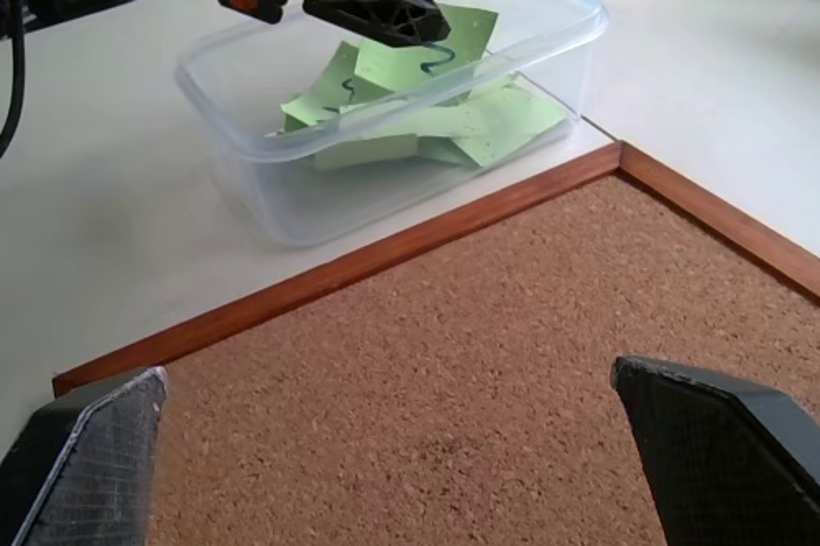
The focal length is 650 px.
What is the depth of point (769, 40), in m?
0.370
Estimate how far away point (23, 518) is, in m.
0.060
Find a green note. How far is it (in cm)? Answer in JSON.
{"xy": [395, 69], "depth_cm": 33.9}
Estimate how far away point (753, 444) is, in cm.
6.9
